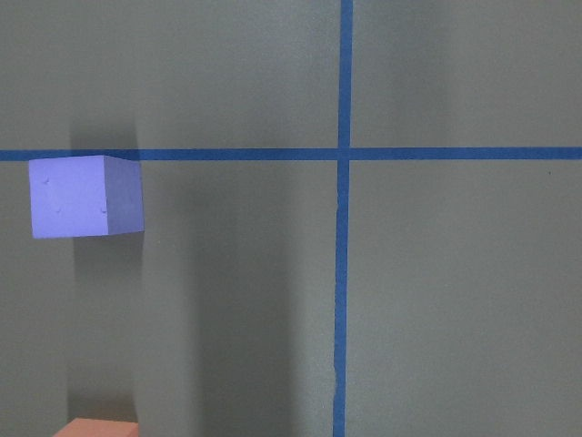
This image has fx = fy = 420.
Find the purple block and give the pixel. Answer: x=85, y=195
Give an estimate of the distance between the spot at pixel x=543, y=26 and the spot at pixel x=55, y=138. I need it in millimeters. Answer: roughly 424 mm
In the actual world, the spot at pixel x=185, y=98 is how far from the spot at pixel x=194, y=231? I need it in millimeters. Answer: That's roughly 116 mm.
